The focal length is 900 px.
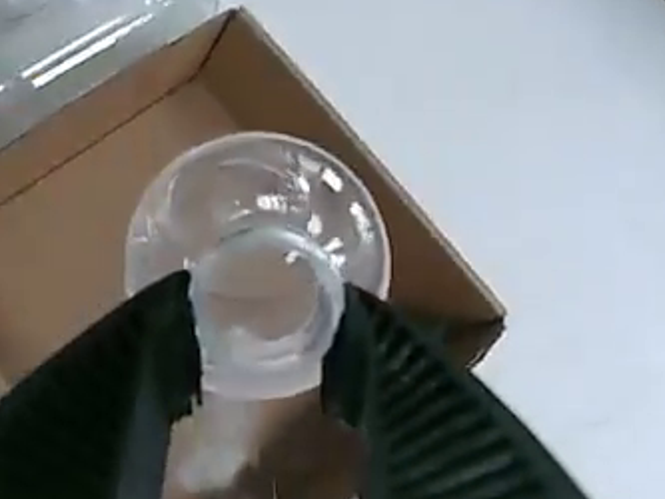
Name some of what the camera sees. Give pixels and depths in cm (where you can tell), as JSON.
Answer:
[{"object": "clear bottle", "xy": [258, 210]}, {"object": "box", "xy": [58, 264], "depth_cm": 32.4}]

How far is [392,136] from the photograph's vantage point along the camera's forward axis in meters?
0.391

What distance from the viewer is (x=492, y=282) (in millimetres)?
389

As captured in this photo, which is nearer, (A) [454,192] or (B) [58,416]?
(B) [58,416]

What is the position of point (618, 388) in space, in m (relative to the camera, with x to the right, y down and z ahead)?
(0.120, 0.058, 0.397)

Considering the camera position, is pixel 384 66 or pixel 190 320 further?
pixel 384 66

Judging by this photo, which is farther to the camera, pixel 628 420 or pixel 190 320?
pixel 628 420

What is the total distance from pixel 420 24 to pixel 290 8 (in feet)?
0.207

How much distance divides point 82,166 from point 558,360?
210mm

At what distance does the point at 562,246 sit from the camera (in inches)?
16.03

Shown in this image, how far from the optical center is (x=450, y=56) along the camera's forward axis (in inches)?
16.31

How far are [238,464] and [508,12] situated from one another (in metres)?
0.246

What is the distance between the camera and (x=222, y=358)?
13.3cm

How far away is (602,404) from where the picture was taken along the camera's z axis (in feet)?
1.287

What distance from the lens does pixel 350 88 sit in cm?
39.0

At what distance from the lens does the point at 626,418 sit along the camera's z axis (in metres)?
0.394

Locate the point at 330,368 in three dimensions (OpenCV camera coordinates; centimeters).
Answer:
(0.0, 1.7, 12.9)
